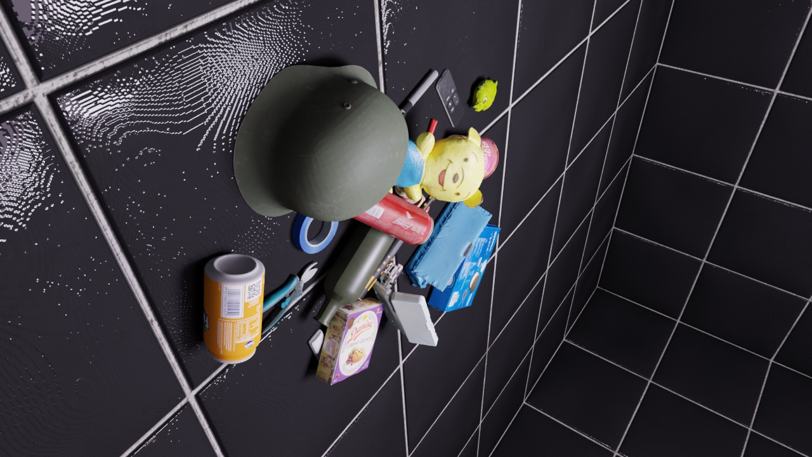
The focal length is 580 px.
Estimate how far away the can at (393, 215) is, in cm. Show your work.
Edge pixels: (354, 218), (433, 226)
Actual span ≈ 13.7 cm
Span in pixels = √((433 - 354)² + (226 - 218)²) = 79 px
Distance from the camera = focal length × actual span / span in pixels = 580 × 13.7 / 79 = 100.6 cm
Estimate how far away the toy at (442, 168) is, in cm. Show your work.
Edge pixels: (396, 186), (480, 186)
Actual span ≈ 15.0 cm
Span in pixels = 480 - 396 = 84 px
Distance from the camera = focal length × actual span / span in pixels = 580 × 15.0 / 84 = 103.6 cm
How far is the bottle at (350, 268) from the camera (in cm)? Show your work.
Edge pixels: (377, 230), (320, 323)
Actual span ≈ 19.6 cm
Span in pixels = √((377 - 320)² + (323 - 230)²) = 109 px
Distance from the camera = focal length × actual span / span in pixels = 580 × 19.6 / 109 = 104.3 cm
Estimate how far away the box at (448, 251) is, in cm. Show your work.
Edge pixels: (470, 207), (419, 287)
Actual span ≈ 21.9 cm
Span in pixels = √((470 - 419)² + (287 - 207)²) = 95 px
Distance from the camera = focal length × actual span / span in pixels = 580 × 21.9 / 95 = 133.7 cm
